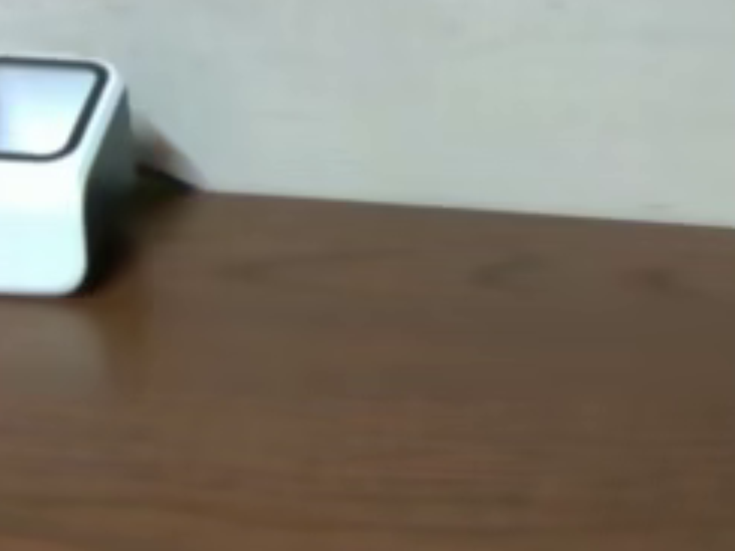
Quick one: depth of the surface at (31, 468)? Roughly 38.8 cm.
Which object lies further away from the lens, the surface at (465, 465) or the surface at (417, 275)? The surface at (417, 275).
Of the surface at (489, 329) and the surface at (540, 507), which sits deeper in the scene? The surface at (489, 329).
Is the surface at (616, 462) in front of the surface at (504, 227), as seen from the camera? Yes.
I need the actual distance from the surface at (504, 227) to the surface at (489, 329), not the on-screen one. Roughly 12.2 cm.
